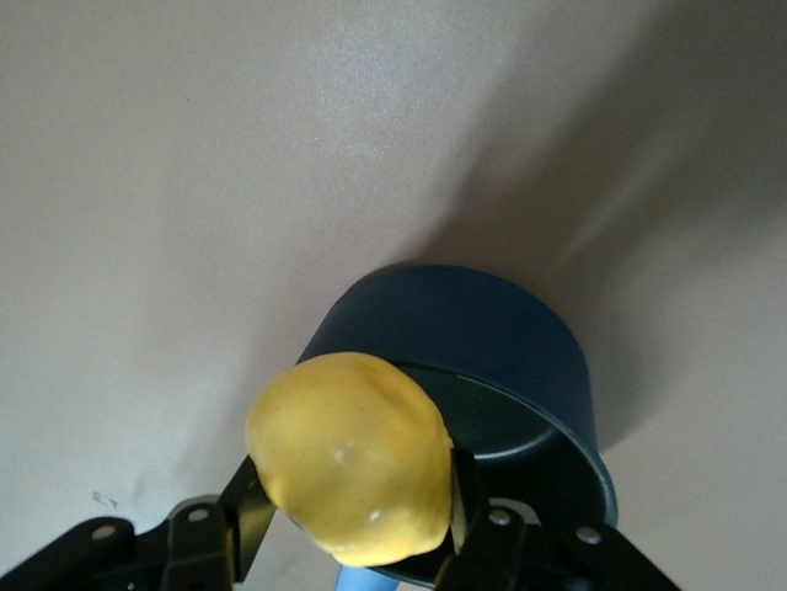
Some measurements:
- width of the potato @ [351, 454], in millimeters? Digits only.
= 51
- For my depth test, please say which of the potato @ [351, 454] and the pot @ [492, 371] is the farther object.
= pot
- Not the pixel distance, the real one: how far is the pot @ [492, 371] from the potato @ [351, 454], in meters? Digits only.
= 0.081
